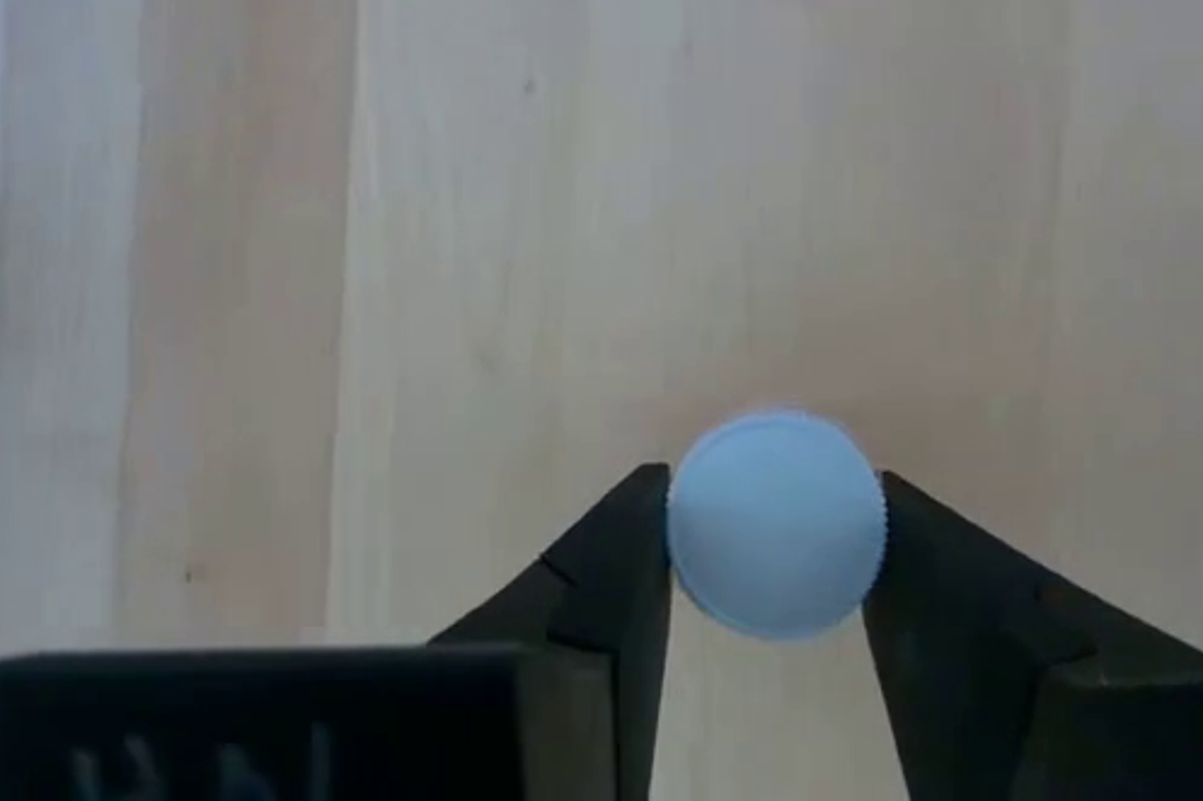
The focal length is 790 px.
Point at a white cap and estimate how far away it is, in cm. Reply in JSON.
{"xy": [775, 509], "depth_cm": 8.9}
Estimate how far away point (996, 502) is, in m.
0.146
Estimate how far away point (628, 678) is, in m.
0.064
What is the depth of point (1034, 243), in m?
0.144
